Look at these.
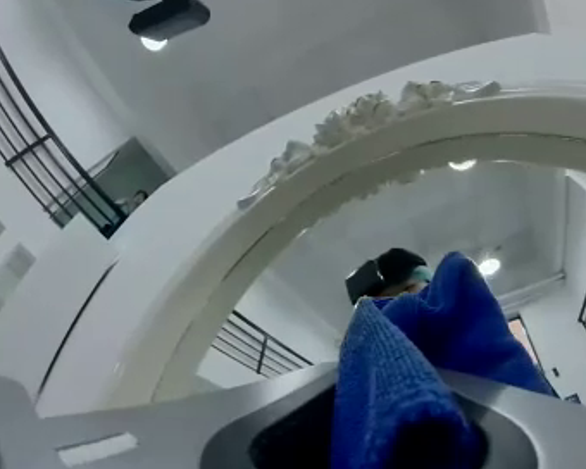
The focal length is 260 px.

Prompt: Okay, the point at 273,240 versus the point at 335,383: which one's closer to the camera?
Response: the point at 335,383

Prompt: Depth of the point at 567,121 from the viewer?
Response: 0.11 m

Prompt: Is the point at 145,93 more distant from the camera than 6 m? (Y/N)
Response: N

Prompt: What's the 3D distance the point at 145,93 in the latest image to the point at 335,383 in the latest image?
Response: 4.96 m

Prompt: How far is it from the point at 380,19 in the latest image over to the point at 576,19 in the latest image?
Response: 2.73 m

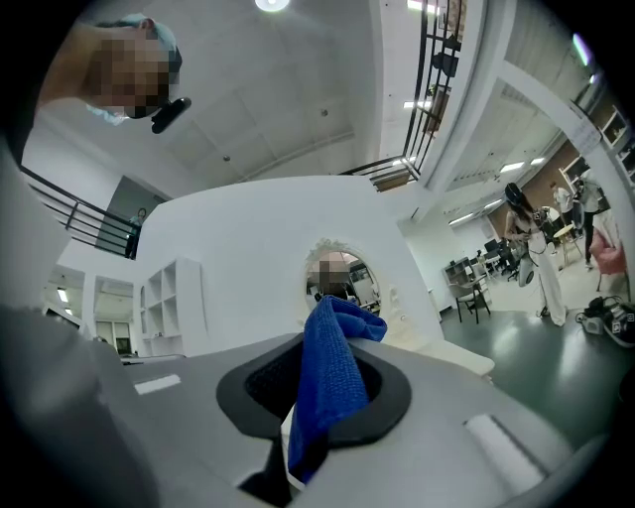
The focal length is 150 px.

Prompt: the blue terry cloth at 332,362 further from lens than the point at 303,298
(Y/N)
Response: N

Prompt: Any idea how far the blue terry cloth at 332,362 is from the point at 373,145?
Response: 5.41 m

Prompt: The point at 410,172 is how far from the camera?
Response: 2.81 m

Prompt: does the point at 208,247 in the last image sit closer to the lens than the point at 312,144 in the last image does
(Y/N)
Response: Y

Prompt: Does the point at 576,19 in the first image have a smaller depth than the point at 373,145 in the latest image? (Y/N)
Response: Y

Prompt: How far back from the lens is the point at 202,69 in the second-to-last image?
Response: 3.54 m

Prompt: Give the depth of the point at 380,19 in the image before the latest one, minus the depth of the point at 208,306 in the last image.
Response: 1.51 m

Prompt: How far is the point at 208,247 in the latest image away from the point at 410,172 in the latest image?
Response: 3.96 m

